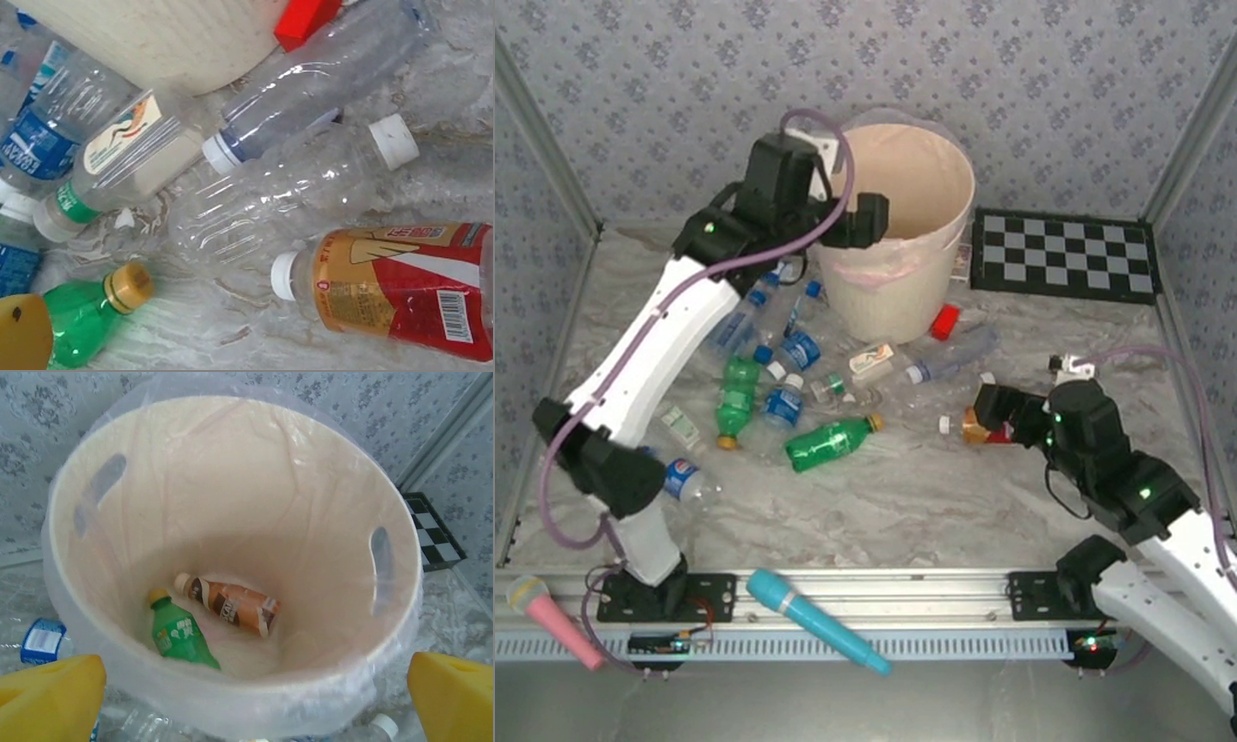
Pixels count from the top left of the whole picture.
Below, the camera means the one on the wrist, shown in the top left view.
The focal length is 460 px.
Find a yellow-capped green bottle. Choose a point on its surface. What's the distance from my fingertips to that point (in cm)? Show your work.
Where the fingertips would meet: pixel (275, 314), depth ≈ 9.3 cm
Yellow-capped green bottle: pixel (88, 317), depth ≈ 31.0 cm
Ahead = object depth - fingertip depth = 31.0 - 9.3 = 21.7 cm
Right of the fingertips ≈ -12.5 cm
Down from the fingertips ≈ 8.5 cm
Straight-line distance = √(ahead² + right² + down²) = √(21.7² + (-12.5)² + 8.5²) = 26.4 cm
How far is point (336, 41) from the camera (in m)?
0.308
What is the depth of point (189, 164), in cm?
37.6
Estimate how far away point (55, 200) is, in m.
0.371
